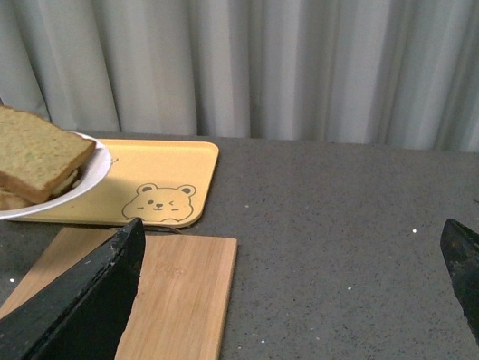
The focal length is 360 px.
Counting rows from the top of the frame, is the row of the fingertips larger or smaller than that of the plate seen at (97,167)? larger
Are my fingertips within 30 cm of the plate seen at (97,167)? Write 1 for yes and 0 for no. 0
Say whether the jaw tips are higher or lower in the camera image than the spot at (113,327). higher
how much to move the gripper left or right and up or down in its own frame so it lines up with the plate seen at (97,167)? left by 20.2 cm, down by 17.1 cm
